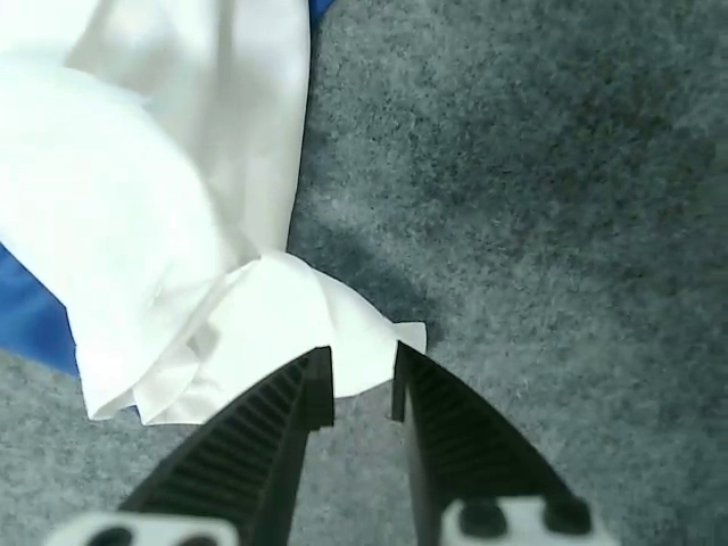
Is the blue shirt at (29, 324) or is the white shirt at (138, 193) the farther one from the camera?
That's the blue shirt.
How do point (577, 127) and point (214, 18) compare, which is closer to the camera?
Point (214, 18) is in front.
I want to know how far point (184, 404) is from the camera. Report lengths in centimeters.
19 centimetres, roughly.
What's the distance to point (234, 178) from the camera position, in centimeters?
Close to 17 centimetres.
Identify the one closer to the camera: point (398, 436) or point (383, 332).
Point (383, 332) is closer to the camera.
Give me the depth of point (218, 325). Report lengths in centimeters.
I'd estimate 18 centimetres.
